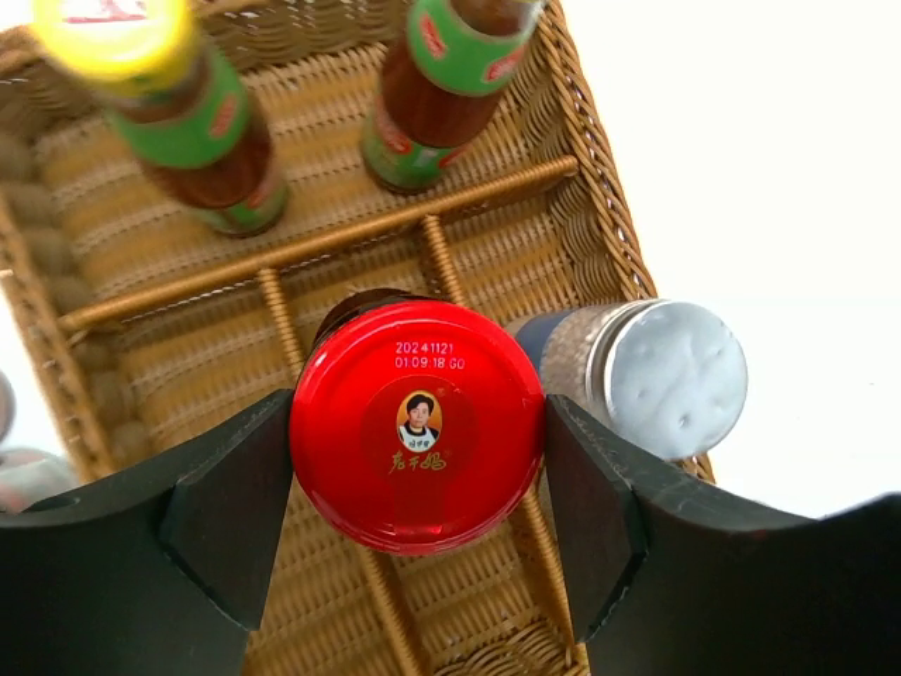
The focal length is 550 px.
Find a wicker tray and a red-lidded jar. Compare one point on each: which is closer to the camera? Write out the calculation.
Wicker tray: at (161, 324), depth ~ 29.4 cm
Red-lidded jar: at (417, 414), depth ~ 13.1 cm
Compare the depths: 13.1 < 29.4
Closer to the camera: red-lidded jar
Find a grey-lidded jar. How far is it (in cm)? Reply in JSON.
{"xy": [655, 366], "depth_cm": 19.2}
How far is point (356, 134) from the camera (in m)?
0.318
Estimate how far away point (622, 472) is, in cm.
8.7
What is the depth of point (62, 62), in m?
0.122
